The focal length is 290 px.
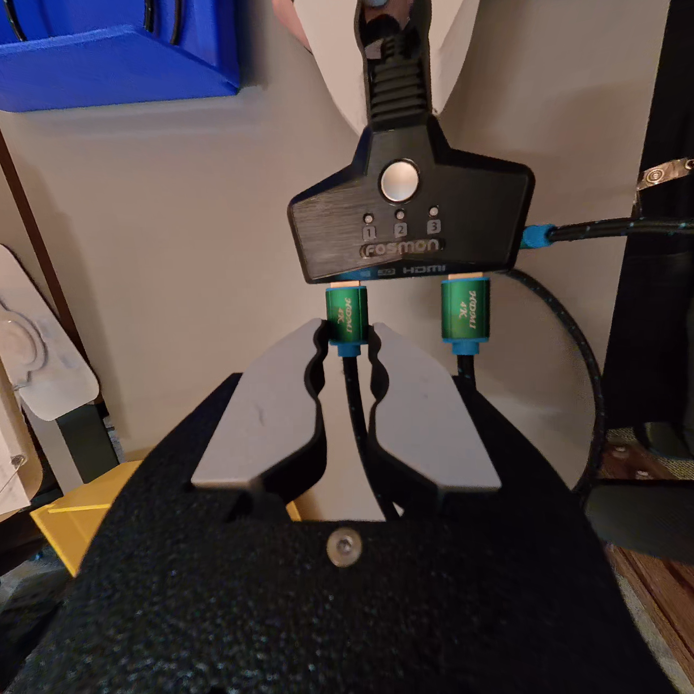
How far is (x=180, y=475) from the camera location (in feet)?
0.21

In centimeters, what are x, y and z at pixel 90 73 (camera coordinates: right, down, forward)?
(-18.1, -19.3, 20.6)

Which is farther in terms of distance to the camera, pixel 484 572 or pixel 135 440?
pixel 135 440

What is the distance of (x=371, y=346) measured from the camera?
0.384 feet

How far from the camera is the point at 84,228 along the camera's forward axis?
32.6 centimetres

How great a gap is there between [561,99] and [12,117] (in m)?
0.51

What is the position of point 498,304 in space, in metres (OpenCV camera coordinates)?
(0.129, -0.036, 0.247)

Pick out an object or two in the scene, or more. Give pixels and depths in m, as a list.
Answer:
- green HDMI plug [345,306]: 0.130 m
- blue bin [112,56]: 0.181 m
- black HDMI switch [409,210]: 0.115 m

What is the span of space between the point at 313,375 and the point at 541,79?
258 mm

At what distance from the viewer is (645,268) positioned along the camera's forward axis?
0.758 feet

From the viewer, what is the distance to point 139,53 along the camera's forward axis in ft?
0.58

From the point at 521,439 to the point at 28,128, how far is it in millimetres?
509

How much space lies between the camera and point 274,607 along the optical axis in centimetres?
4.3

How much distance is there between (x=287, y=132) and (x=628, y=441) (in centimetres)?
121.1

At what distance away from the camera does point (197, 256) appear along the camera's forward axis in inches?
11.96

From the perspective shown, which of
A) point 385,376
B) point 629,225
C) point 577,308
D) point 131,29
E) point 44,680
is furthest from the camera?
point 577,308

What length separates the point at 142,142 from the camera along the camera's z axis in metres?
0.28

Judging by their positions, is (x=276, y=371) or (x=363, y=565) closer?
(x=363, y=565)
